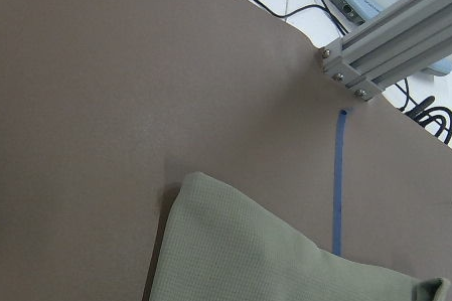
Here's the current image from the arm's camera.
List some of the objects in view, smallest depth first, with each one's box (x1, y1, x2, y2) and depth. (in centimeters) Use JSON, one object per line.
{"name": "blue tape strip", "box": [332, 110, 348, 256], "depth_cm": 42.0}
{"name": "black cable", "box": [405, 96, 435, 120], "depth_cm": 59.8}

